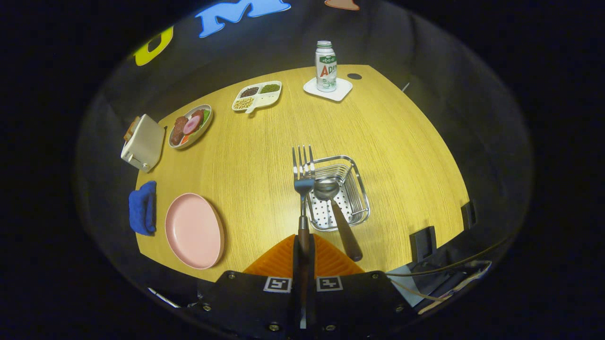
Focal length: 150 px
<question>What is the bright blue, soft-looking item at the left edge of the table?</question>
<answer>A folded cloth.</answer>
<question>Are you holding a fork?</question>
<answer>Yes, a fork.</answer>
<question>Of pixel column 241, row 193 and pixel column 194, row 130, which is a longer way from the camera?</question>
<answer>pixel column 194, row 130</answer>
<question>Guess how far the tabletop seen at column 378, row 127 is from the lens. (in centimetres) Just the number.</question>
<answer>32.9</answer>
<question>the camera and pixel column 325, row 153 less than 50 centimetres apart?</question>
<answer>Yep</answer>
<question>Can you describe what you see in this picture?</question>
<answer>A fork is held over a wire basket with a spoon on a wooden table, with a pink plate, a blue cloth, a toaster, dishes of food and a bottle around it.</answer>
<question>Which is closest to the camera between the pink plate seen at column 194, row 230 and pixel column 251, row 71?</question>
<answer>pink plate seen at column 194, row 230</answer>
